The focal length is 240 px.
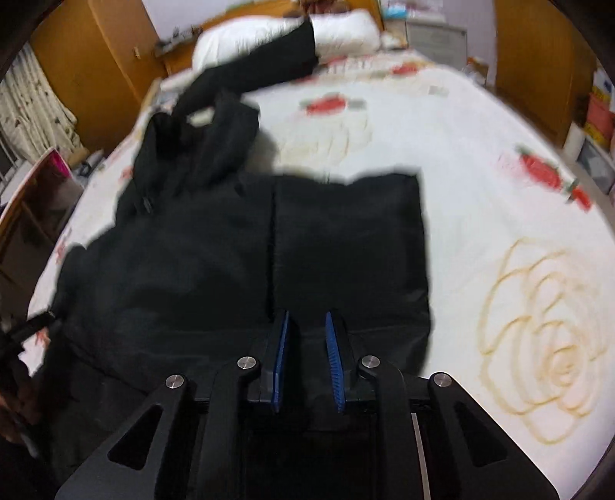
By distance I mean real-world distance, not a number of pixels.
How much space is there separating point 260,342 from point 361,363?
0.131ft

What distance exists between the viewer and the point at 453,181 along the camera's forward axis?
0.216 meters

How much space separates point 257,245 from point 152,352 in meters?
0.104

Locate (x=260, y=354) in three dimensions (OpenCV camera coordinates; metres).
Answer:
(-0.017, 0.036, 0.082)

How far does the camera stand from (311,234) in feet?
0.485

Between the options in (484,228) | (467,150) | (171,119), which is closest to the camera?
(484,228)

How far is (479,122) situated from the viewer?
27.8 centimetres

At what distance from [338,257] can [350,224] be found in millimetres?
24

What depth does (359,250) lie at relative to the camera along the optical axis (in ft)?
0.458

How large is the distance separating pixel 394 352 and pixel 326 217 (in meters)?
0.093

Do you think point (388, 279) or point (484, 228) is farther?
point (484, 228)

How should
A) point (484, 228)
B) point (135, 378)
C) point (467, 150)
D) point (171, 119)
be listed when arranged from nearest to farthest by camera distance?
1. point (135, 378)
2. point (484, 228)
3. point (467, 150)
4. point (171, 119)

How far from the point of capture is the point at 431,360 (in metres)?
0.129

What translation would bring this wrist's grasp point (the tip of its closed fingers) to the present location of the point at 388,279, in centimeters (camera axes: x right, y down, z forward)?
(4.6, -2.4, 0.1)

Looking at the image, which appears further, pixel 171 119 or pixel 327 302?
pixel 171 119

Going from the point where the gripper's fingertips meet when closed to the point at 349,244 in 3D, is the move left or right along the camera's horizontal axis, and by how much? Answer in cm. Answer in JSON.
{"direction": "right", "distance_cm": 2.5}

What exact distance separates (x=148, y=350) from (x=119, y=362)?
0.118 feet

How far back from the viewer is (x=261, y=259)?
0.482ft

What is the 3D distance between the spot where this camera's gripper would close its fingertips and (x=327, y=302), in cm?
1.6

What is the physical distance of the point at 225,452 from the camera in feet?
0.125

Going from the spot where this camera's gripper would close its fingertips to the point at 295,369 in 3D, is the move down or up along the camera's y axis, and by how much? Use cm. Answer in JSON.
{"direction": "down", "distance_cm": 1.9}

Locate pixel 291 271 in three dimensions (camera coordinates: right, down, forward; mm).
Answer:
(-8, 8, 140)

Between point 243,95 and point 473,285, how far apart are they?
74.2 cm

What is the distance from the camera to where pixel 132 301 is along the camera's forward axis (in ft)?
0.480

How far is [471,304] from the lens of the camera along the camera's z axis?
143 mm

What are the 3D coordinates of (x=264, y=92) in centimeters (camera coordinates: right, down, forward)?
(-11.9, -47.2, 54.9)

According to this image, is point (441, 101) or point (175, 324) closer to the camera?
point (175, 324)
